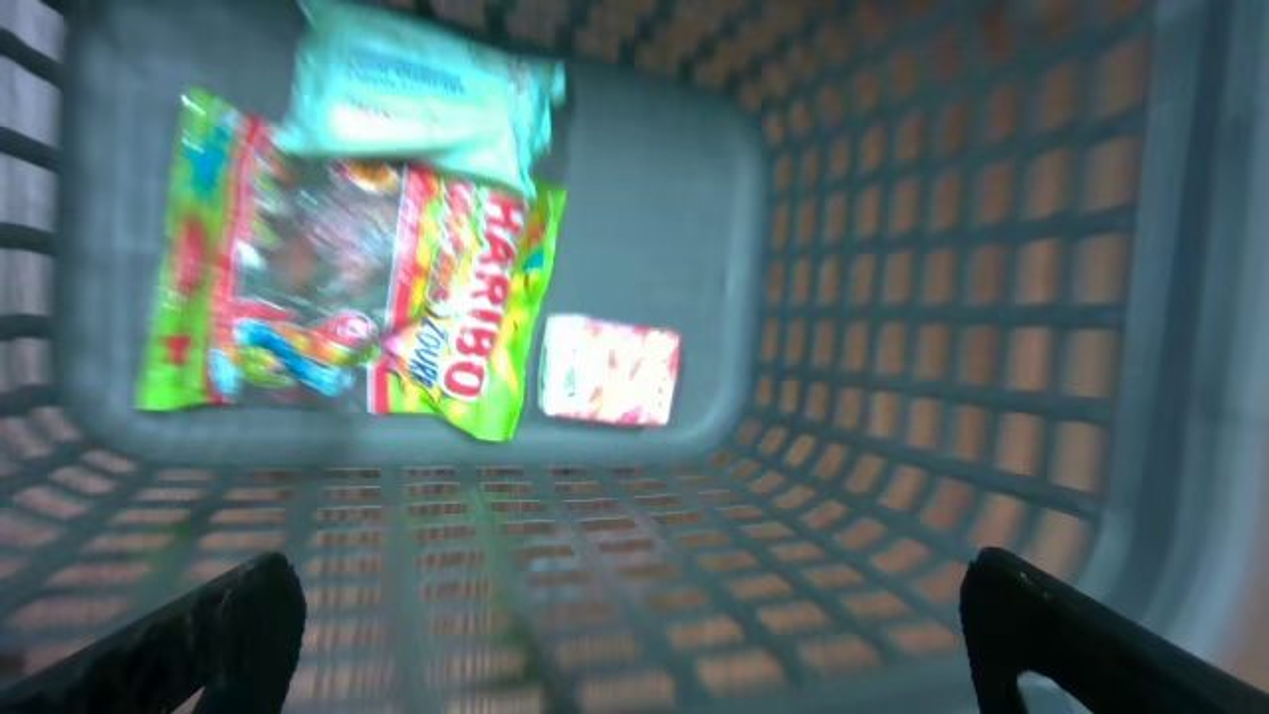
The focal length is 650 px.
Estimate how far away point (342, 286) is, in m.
0.297
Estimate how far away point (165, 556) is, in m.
0.218
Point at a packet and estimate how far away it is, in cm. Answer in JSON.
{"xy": [407, 92], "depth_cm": 29.5}
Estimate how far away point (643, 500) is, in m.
0.319
